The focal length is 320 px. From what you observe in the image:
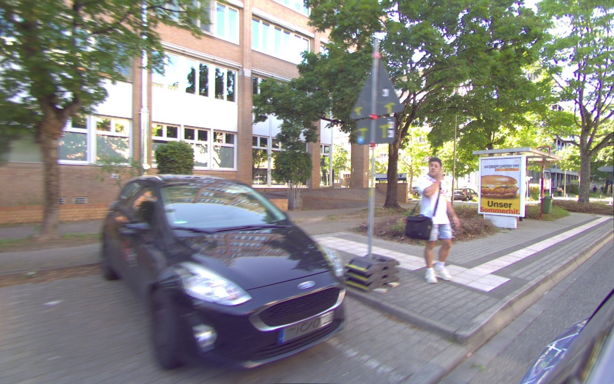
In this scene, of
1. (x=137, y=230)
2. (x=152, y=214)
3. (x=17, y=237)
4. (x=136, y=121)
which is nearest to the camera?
(x=137, y=230)

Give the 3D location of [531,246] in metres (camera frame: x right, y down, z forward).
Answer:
(5.15, 1.26, 7.16)

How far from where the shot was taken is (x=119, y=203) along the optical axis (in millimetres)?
4229

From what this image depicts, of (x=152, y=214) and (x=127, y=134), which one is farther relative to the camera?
(x=127, y=134)

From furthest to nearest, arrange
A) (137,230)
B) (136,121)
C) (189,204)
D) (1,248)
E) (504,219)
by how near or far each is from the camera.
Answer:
(136,121), (504,219), (1,248), (189,204), (137,230)

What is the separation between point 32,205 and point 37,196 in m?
0.46

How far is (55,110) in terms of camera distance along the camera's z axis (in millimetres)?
6476

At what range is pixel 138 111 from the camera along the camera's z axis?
47.8ft

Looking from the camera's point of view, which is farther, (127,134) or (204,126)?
(204,126)

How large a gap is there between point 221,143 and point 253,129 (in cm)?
216

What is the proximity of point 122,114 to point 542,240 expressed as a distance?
16.4 m

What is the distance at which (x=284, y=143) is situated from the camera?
13257 millimetres

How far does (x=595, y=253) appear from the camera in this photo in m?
7.34

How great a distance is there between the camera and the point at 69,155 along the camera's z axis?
1351 cm

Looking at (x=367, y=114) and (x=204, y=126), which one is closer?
(x=367, y=114)

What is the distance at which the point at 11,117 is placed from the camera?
6.36 meters

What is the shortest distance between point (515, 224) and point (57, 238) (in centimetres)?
1219

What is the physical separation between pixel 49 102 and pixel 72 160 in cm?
889

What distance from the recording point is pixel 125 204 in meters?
4.00

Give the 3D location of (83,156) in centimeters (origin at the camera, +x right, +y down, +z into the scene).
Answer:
(-956, -134, 1386)

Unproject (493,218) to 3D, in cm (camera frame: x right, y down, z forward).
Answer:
(604, 93, 1006)

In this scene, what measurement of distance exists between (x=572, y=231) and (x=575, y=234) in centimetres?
42

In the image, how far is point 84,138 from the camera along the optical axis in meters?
13.8
